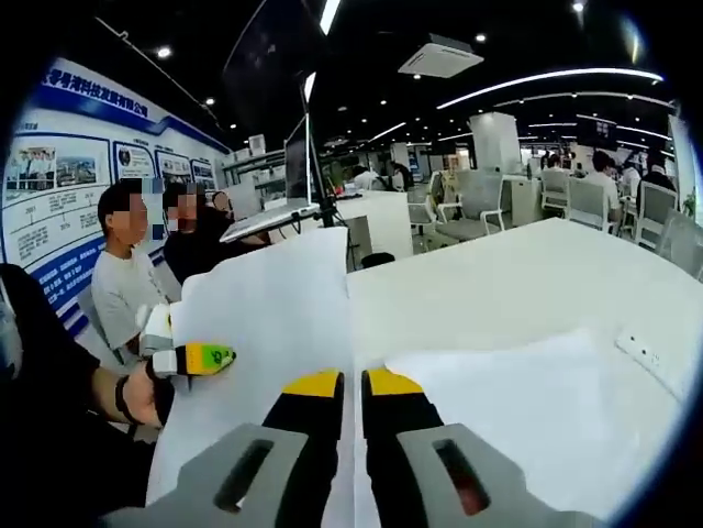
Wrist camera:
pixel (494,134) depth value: 14.6 ft
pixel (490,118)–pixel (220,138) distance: 21.3 ft
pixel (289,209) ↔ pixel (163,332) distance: 1.5 ft
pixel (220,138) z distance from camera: 12.2 ft
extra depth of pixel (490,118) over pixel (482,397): 13.5 ft
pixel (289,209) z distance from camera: 2.0 ft
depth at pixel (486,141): 15.6 ft
